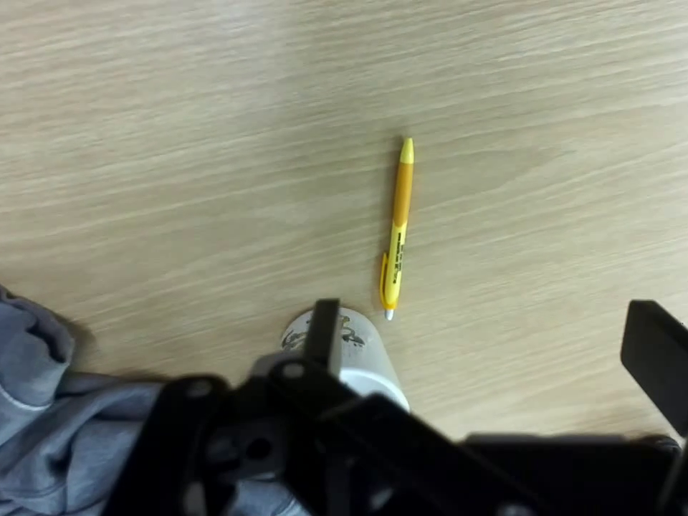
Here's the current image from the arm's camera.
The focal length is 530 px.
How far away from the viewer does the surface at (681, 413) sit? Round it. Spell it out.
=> Thirteen centimetres.
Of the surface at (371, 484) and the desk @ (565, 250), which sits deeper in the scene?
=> The desk @ (565, 250).
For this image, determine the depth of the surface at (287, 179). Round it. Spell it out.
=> Thirty-four centimetres.
